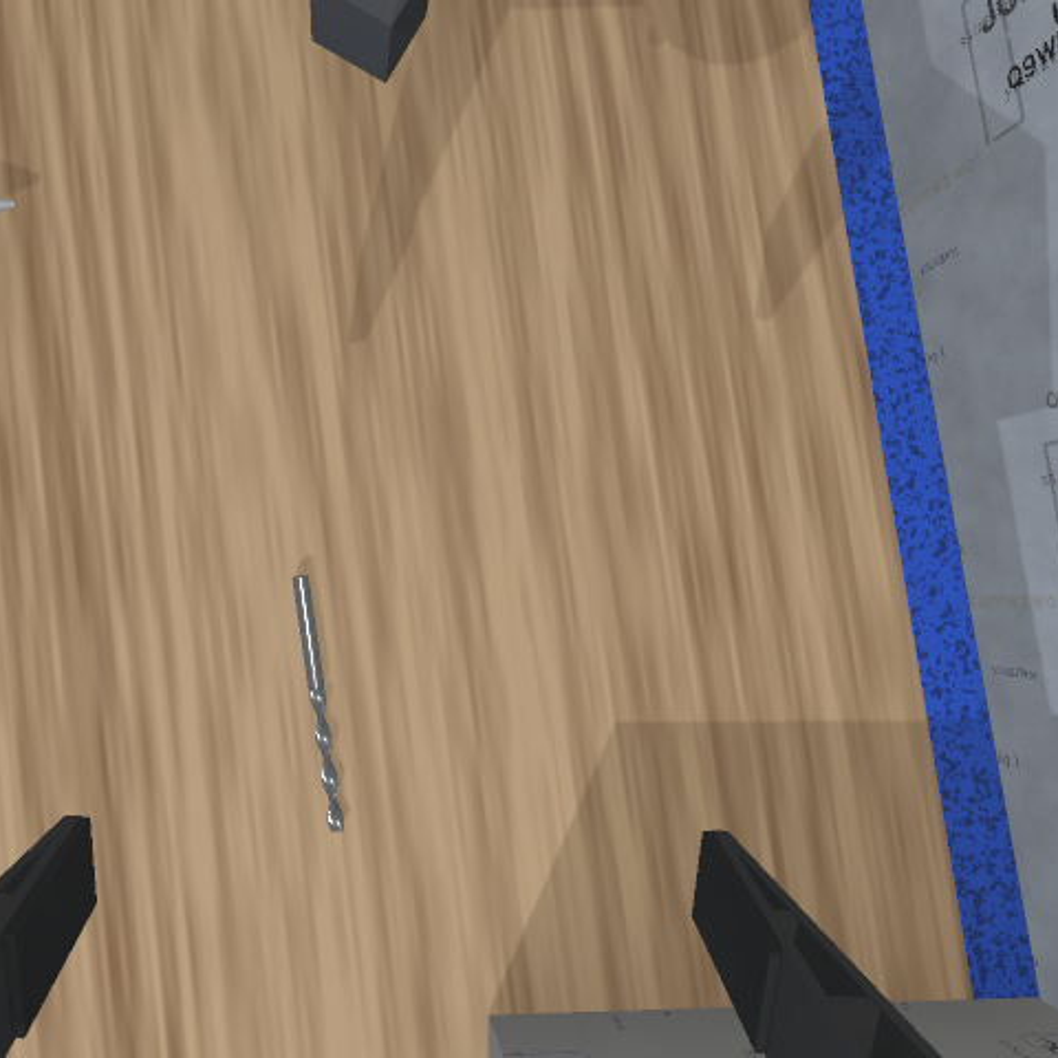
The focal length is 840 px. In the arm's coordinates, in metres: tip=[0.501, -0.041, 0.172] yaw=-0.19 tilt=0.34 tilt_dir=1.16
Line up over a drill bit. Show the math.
Drill bit: pixel (318, 695)
Going straight down, the gripper lands at: (373, 759)
Error right in the picture ≈ -0.017 m
Error up in the picture ≈ 0.017 m
Picture right, in the arm's axes = (cos(yaw), sin(yaw)) = (cos(-0.19), sin(-0.19)) = (0.982, -0.189)
Picture up, in the arm's axes = (-sin(yaw), cos(yaw)) = (0.189, 0.982)
Move = error right × picture right + error up × picture up = -0.017 × (0.982, -0.189) + 0.017 × (0.189, 0.982) = (-0.013, 0.020) m
Goal = tip + move = (0.501, -0.041) + (-0.013, 0.020) = (0.488, -0.021) m
Distance to move = √((-0.013)² + 0.020²) = 0.024 m
Lined up already (within 0.02 m)? 0.024 ≥ 0.02, so no
